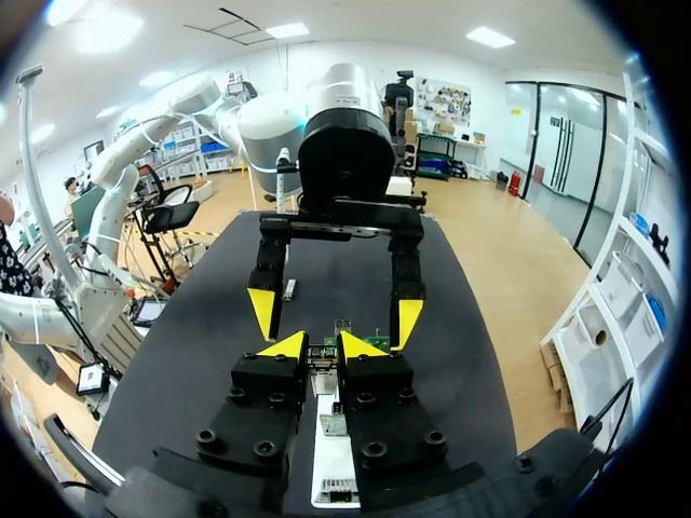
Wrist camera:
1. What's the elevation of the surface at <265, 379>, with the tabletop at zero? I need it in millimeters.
around 252 mm
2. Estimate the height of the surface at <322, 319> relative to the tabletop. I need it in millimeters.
around 0 mm
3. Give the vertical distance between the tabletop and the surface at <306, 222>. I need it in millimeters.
around 242 mm
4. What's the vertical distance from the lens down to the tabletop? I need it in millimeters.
around 329 mm
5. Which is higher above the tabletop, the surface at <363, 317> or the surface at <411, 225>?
the surface at <411, 225>
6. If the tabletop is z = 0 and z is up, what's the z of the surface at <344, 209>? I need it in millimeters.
around 253 mm
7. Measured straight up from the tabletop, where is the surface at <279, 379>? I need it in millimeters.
around 252 mm
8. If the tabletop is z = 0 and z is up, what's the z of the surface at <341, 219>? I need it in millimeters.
around 246 mm
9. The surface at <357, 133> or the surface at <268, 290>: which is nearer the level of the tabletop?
the surface at <268, 290>
